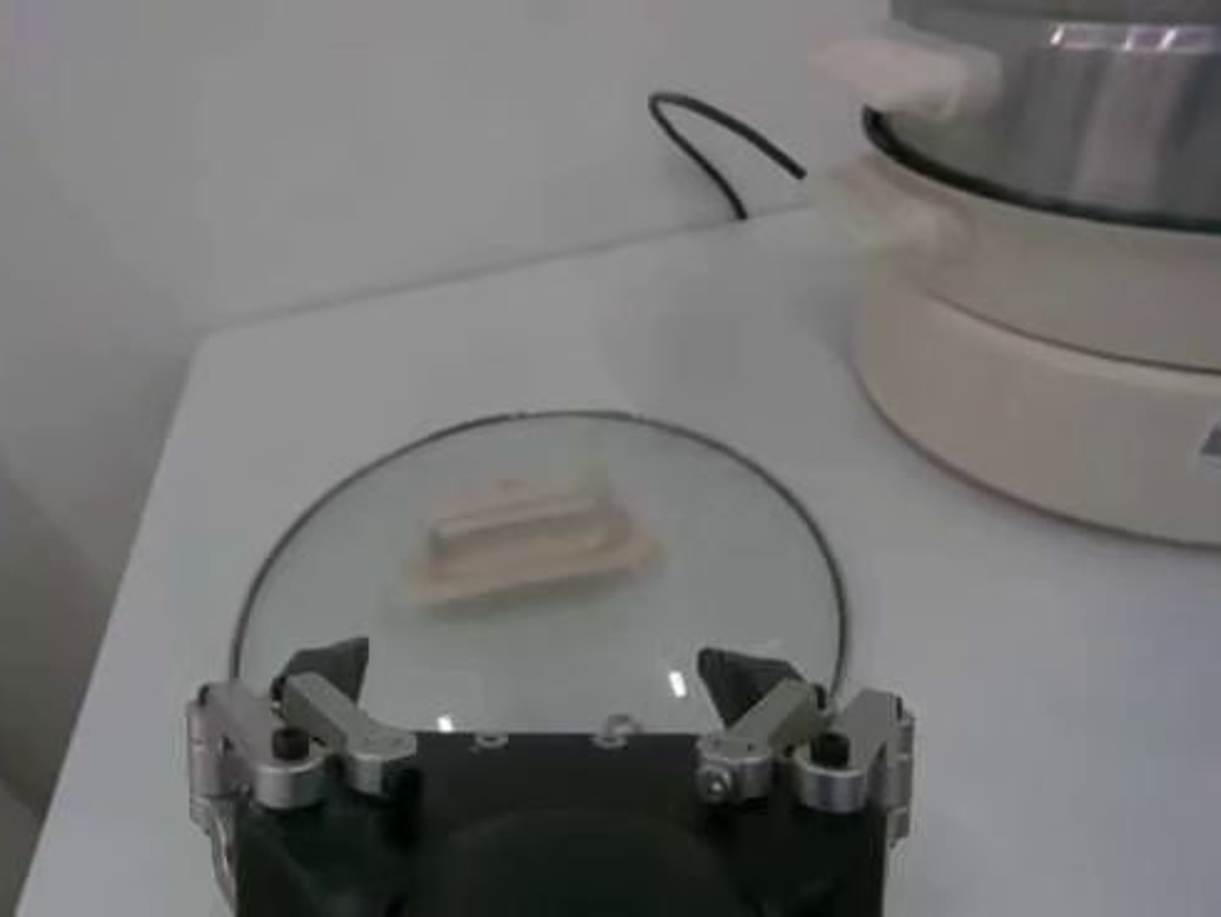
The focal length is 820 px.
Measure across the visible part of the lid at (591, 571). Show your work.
True size ≈ 28.4 cm
Endpoints: (260, 571), (836, 571)
Size in the image = 836 - 260 = 576 px
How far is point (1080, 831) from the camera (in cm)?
27.5
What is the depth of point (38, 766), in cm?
92.6
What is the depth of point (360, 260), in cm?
64.9
